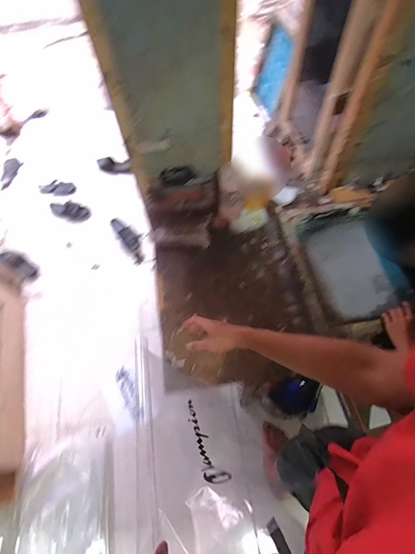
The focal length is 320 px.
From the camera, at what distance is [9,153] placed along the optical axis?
2.094 m

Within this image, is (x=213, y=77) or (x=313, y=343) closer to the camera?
(x=313, y=343)

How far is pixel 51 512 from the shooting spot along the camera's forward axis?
126.6 centimetres

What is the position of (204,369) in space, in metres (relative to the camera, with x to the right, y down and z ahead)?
(-0.008, 0.267, 0.930)

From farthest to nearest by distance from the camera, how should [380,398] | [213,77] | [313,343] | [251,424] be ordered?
[251,424], [213,77], [313,343], [380,398]

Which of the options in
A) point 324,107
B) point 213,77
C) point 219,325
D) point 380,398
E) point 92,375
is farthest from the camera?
point 92,375

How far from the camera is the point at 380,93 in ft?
3.437

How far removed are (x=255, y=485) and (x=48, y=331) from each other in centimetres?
120.1

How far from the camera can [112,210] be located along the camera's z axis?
184.9 cm

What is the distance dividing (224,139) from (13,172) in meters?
1.642

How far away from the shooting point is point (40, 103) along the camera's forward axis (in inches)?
87.90

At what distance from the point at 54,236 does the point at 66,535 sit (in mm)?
1399

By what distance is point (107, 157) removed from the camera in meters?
2.006

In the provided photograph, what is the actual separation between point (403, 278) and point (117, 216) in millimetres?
1427

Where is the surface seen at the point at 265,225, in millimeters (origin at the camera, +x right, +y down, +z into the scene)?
(198, -174, 1100)

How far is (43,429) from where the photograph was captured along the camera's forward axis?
4.575 feet

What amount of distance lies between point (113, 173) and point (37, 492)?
1.672 m

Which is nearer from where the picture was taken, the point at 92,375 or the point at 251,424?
the point at 251,424

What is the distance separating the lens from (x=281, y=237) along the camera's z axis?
1079 mm

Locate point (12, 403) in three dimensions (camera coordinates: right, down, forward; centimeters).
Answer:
(-81.5, 52.9, 134.8)

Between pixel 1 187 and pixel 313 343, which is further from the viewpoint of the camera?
pixel 1 187

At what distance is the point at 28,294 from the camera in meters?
1.669

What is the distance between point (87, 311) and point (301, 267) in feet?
3.985
